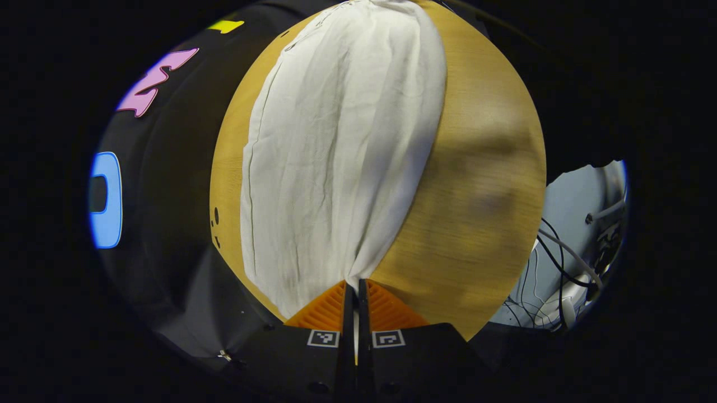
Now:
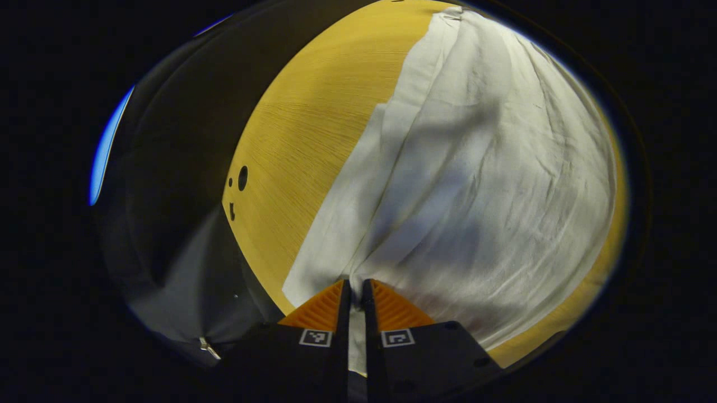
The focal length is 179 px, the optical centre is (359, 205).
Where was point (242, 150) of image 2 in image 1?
[212, 197]
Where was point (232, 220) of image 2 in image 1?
[220, 249]
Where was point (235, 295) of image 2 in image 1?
[242, 311]
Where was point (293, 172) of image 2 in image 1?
[231, 194]
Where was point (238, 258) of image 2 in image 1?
[236, 279]
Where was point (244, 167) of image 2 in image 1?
[215, 208]
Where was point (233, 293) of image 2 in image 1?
[240, 309]
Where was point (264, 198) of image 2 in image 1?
[226, 217]
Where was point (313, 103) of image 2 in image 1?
[231, 156]
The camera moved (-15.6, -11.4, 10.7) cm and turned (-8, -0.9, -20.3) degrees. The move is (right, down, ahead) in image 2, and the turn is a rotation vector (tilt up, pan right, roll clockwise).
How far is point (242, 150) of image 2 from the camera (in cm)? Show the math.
Same point in image 1: (212, 197)
Lens distortion: too large to triangulate
Depth ≈ 31.9 cm
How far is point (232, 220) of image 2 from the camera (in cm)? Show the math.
Same point in image 1: (220, 249)
Lens distortion: too large to triangulate
Depth ≈ 32.9 cm
